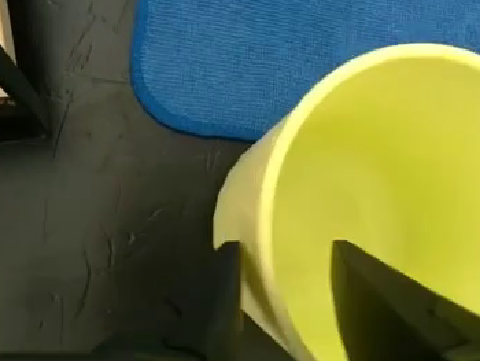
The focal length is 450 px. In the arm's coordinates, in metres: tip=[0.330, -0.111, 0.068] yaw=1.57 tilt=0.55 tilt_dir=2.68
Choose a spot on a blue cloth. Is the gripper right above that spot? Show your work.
Blue cloth: at (264, 6)
Spot straight below the gripper: (229, 259)
Offset right in the image ≈ 0.013 m
Offset up in the image ≈ 0.104 m
Image right, in the arm's axes = (cos(yaw), sin(yaw)) = (cos(1.57), sin(1.57)) = (0.001, 1.000)
Image up, in the arm's axes = (-sin(yaw), cos(yaw)) = (-1.000, 0.001)
Move = offset right × image right + offset up × image up = 0.013 × (0.001, 1.000) + 0.104 × (-1.000, 0.001) = (-0.104, 0.013) m
Goal = tip + move = (0.330, -0.111) + (-0.104, 0.013) = (0.226, -0.098) m
Distance to move = √((-0.104)² + 0.013²) = 0.105 m
Lined up (within 0.02 m)? 0.105 ≥ 0.02, so no
